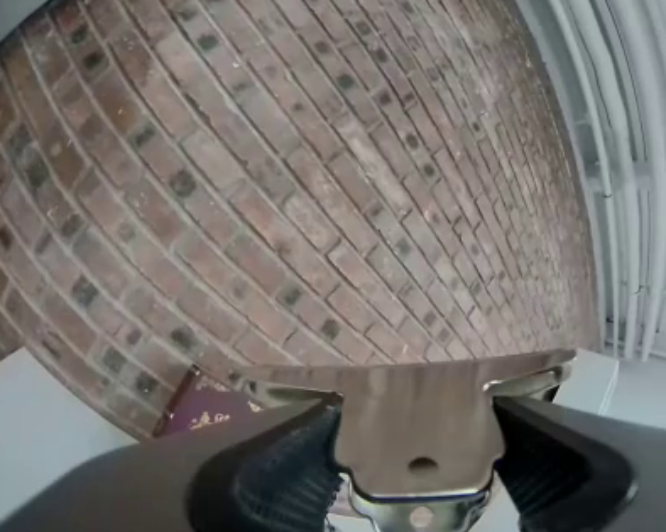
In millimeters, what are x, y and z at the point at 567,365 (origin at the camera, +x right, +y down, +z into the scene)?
(98, 45, 75)

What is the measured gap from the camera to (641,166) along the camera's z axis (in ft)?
2.140

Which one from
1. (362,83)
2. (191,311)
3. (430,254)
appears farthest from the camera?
(430,254)

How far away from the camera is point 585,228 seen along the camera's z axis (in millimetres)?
975

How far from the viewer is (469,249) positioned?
62.7 centimetres

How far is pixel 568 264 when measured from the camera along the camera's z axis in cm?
90.9

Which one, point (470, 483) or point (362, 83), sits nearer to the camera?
point (470, 483)

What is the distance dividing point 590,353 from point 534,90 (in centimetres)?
140.0

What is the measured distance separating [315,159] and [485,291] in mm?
604

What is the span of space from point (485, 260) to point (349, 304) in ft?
1.467

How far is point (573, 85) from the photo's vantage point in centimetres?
69.1

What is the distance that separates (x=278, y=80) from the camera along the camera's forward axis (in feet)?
1.372

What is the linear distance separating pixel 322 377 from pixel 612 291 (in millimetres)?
2159

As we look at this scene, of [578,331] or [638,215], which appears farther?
[578,331]

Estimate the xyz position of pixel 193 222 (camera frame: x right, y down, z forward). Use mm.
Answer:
(-225, -69, 411)

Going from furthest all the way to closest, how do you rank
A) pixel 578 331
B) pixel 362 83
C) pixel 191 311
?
pixel 578 331
pixel 362 83
pixel 191 311

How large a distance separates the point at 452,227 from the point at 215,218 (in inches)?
20.50

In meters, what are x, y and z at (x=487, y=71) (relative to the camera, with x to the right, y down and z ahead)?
(0.431, -0.622, 0.581)

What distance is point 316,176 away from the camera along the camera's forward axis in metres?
0.468

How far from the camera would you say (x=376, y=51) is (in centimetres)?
46.5

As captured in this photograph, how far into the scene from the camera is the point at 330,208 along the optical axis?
0.484 metres

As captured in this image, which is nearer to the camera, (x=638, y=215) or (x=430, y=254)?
(x=430, y=254)

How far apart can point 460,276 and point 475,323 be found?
0.179 metres
